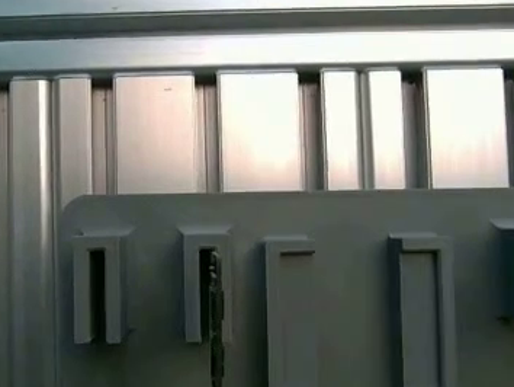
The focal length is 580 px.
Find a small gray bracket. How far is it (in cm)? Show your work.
Location: (418, 256)
Endpoints: (392, 320), (455, 319)
Apparent span = √((455 − 392)² + (320 − 319)²) = 63 px
Real span ≈ 2.0 cm
Depth = focal length × real span / apparent span = 580 × 2.0 / 63 = 18.4 cm
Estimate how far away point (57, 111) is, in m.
0.219
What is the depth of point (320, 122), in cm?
22.1
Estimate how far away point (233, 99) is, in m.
0.218
